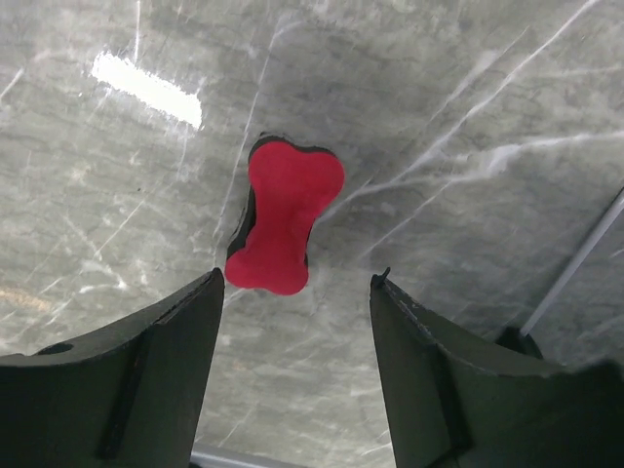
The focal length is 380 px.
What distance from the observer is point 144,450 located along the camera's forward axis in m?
0.084

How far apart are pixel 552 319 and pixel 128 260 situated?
0.245m

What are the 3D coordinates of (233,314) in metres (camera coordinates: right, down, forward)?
(-0.042, 0.043, 0.210)

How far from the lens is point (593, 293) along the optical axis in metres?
0.223

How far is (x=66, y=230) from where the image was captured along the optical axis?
0.177m

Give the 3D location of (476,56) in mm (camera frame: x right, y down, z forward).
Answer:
(66, -72, 150)

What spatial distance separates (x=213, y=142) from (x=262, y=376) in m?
0.150

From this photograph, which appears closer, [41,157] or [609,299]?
[41,157]

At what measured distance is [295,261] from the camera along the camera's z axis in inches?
6.76

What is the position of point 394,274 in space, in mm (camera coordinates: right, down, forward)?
(45, 20, 204)

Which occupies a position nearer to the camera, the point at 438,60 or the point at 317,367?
the point at 438,60

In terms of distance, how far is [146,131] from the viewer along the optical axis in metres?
0.156

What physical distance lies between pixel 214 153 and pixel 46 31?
0.071 meters

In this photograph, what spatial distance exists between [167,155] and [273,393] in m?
0.166

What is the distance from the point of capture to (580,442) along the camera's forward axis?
1.57 inches

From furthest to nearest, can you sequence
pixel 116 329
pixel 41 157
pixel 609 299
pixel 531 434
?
pixel 609 299 → pixel 41 157 → pixel 116 329 → pixel 531 434

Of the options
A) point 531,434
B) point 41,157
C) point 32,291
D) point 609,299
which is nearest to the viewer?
point 531,434

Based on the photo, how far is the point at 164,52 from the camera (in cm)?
14.2

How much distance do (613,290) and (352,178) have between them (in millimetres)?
177

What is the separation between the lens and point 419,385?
0.290ft

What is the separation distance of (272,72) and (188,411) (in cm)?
12.3

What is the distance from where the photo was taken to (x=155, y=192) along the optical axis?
170 mm

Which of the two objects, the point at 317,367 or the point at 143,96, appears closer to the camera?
the point at 143,96
